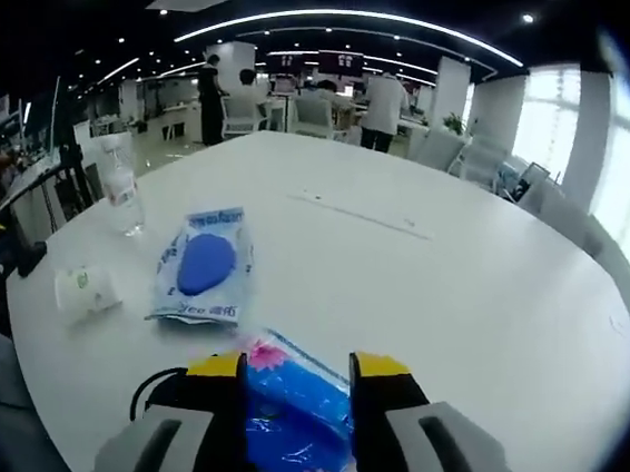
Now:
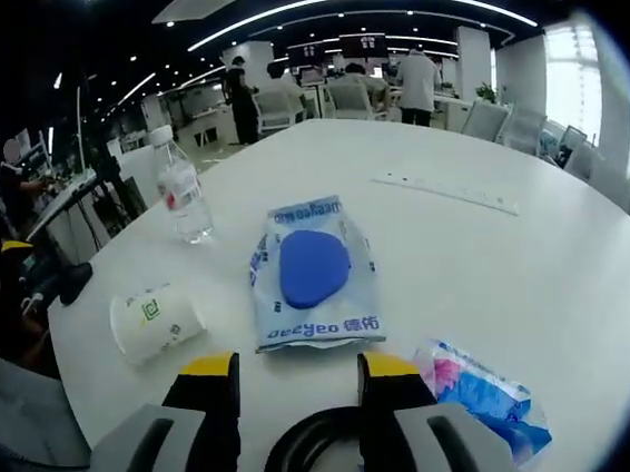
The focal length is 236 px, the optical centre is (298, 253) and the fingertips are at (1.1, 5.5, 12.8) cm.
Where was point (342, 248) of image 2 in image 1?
[231, 252]
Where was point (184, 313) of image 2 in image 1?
[105, 286]
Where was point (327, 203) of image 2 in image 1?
[233, 213]
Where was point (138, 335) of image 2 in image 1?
[72, 299]
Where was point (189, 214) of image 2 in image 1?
[126, 210]
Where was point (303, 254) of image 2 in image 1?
[201, 253]
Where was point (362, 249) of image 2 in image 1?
[245, 254]
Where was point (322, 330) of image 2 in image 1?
[192, 310]
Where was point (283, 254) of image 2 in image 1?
[187, 251]
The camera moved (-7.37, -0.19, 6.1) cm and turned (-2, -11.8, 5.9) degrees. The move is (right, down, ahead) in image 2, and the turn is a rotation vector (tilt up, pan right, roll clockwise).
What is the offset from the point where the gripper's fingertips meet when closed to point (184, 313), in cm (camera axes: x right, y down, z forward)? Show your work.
Same point in image 1: (105, 286)
Lens distortion: too large to triangulate
Estimated depth: about 18.5 cm
Right of the camera: about -10.0 cm
Down from the camera: about 5.2 cm
From the fingertips = (right, down, depth) - fingertips = (-10.0, 5.2, 18.5) - (1.1, 5.5, 12.8) = (-11.1, -0.3, 5.7) cm
Between the fingers? no
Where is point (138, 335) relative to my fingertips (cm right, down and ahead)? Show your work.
Same point in image 1: (72, 299)
Lens distortion: too large to triangulate
Estimated depth: about 16.1 cm
Right of the camera: about -13.9 cm
Down from the camera: about 7.1 cm
From the fingertips = (right, down, depth) - fingertips = (-13.9, 7.1, 16.1) - (1.1, 5.5, 12.8) = (-15.0, 1.6, 3.3) cm
Between the fingers? no
